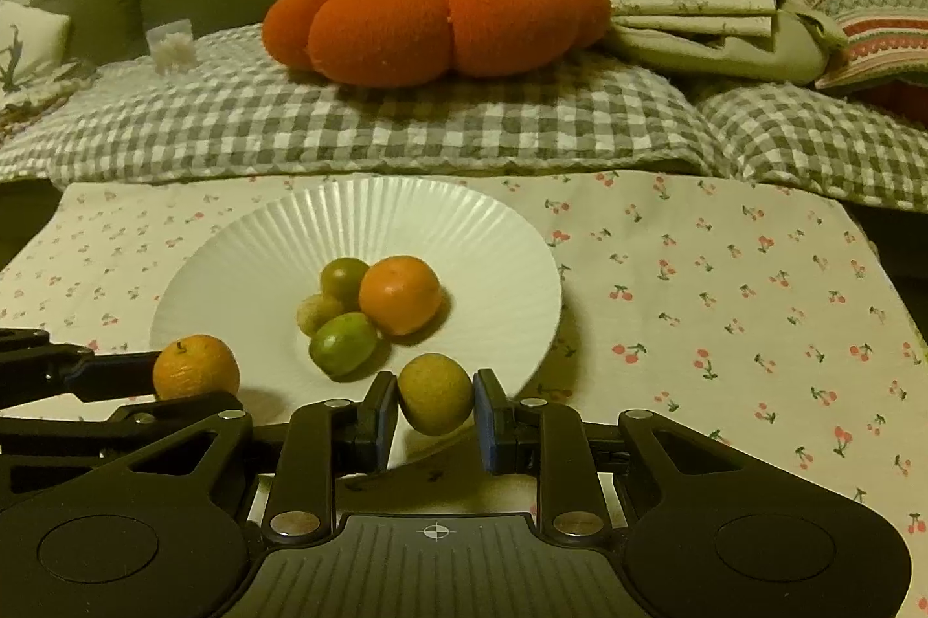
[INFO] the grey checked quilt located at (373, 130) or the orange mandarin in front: the orange mandarin
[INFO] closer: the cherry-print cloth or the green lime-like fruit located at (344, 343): the green lime-like fruit
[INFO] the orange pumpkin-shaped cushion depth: 35.0cm
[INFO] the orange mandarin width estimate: 4.2cm
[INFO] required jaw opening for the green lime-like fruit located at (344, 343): 3.3cm
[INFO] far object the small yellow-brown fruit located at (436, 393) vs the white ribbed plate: the white ribbed plate
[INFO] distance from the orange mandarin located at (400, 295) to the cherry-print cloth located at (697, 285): 18.0cm
